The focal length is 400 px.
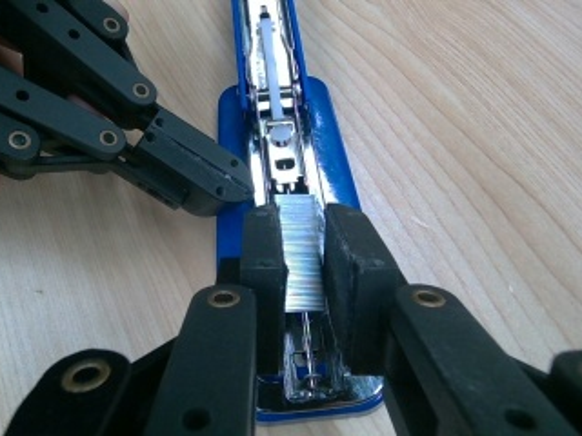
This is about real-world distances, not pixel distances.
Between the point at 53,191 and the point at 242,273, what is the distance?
135 millimetres

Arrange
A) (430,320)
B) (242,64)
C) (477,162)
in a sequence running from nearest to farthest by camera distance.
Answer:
(430,320), (242,64), (477,162)

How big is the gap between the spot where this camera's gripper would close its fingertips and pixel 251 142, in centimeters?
5.1

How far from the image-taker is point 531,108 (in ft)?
0.589

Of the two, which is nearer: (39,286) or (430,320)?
(430,320)

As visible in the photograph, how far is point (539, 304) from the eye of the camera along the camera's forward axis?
0.482 ft

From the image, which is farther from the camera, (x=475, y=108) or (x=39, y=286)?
(x=475, y=108)

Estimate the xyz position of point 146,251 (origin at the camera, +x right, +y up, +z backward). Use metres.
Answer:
(-0.058, -0.013, -0.155)

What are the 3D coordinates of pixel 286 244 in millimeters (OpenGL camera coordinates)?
(-1, -7, -98)

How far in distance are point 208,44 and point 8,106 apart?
119mm

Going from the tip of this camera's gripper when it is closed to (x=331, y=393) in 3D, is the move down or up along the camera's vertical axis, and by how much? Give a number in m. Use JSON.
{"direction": "down", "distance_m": 0.044}

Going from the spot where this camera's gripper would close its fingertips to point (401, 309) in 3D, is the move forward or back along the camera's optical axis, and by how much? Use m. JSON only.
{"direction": "back", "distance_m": 0.045}

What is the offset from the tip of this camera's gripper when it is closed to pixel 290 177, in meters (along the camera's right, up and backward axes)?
(-0.003, 0.020, -0.017)

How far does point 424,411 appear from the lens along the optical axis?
0.062 metres

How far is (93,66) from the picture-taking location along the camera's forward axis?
112 mm

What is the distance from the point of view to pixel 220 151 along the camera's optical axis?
12.8cm

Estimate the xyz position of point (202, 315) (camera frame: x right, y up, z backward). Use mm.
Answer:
(-14, -16, -63)

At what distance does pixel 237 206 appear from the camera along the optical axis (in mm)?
137

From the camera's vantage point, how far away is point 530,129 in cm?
17.5

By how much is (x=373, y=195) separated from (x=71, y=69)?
117 mm

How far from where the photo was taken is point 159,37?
19.8 cm

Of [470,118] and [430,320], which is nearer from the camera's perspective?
[430,320]

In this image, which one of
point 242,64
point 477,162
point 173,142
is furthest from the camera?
point 477,162

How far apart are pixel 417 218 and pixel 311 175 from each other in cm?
5.2

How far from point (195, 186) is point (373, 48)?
0.404 feet

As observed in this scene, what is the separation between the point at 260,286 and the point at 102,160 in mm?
72

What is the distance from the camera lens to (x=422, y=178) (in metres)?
0.167
